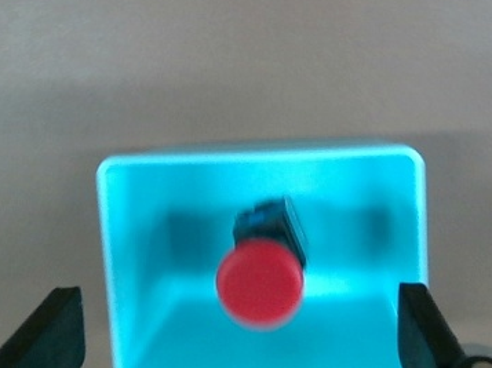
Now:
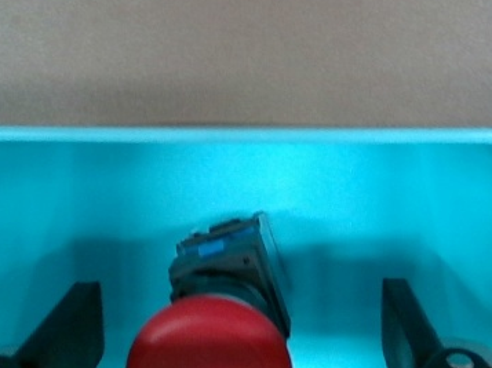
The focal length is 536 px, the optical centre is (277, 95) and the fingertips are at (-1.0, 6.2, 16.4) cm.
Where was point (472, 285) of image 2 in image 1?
[401, 231]
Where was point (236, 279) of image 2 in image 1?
[272, 234]
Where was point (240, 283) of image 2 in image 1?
[274, 236]
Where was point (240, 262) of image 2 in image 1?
[274, 226]
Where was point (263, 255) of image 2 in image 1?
[288, 221]
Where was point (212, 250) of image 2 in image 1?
[257, 220]
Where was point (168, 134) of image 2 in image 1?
[229, 156]
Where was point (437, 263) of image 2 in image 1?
[384, 221]
